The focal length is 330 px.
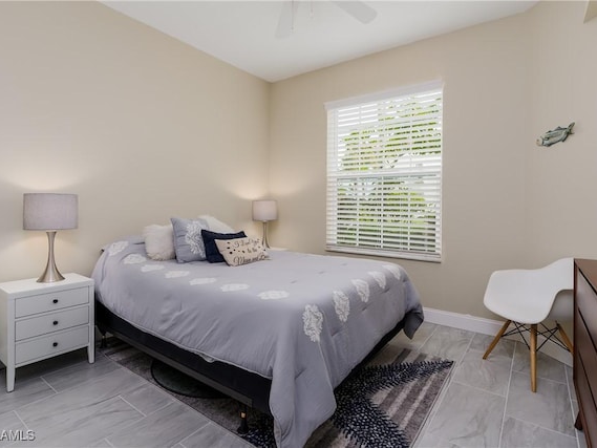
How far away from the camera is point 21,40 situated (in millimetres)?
2360

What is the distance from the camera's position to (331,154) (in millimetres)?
3979

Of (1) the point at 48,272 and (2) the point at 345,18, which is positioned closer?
(1) the point at 48,272

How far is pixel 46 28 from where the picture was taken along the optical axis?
2.47 m

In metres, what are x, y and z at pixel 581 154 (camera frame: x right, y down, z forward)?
(1.97, -0.48, 2.27)

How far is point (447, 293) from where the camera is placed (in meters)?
3.24

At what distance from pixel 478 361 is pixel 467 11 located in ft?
9.51

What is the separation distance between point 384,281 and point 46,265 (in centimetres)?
247

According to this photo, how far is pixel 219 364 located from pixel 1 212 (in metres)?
1.97

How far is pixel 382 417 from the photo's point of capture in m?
1.82

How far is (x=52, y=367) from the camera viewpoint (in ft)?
7.71

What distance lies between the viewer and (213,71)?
3.75 meters

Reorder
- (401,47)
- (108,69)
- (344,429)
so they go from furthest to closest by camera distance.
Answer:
(401,47)
(108,69)
(344,429)

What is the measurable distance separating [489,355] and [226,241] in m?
2.31

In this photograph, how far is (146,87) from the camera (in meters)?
3.14

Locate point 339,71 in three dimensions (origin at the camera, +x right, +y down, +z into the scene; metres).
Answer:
(0.48, -1.80, 3.86)

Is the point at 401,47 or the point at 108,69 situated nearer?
the point at 108,69

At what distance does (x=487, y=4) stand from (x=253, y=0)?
6.37 feet

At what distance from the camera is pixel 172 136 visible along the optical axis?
337 centimetres

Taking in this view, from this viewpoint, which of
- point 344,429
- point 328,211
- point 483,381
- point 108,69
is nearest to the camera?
point 344,429

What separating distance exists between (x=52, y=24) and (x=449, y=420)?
384 cm

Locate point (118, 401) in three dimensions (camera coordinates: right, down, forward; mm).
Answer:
(-1082, 1064, 1957)

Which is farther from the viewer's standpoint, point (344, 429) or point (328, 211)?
point (328, 211)
